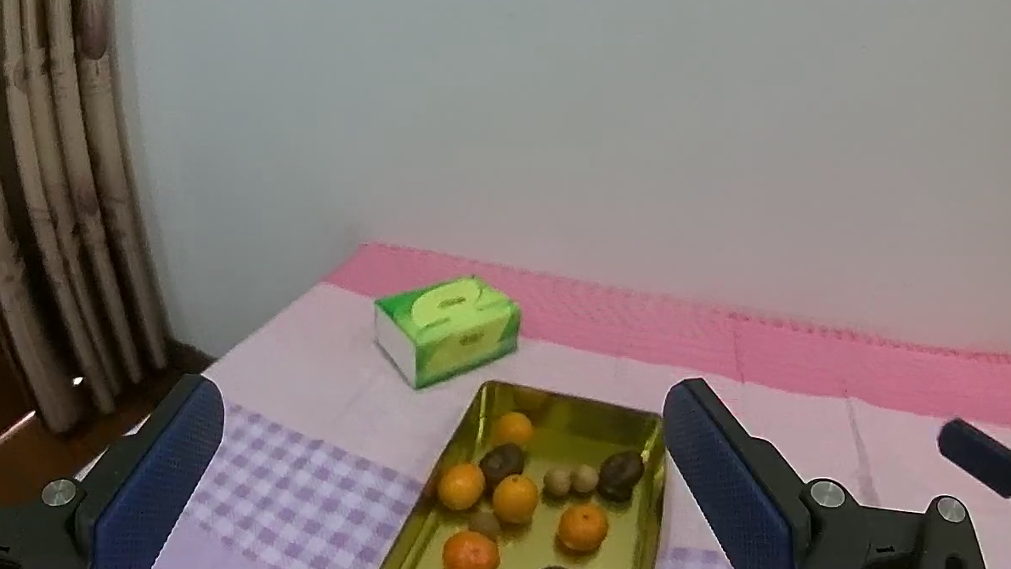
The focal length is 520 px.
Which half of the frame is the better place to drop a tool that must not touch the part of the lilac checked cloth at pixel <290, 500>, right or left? right
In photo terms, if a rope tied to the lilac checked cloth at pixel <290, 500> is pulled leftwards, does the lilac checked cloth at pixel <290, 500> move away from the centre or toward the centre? away from the centre
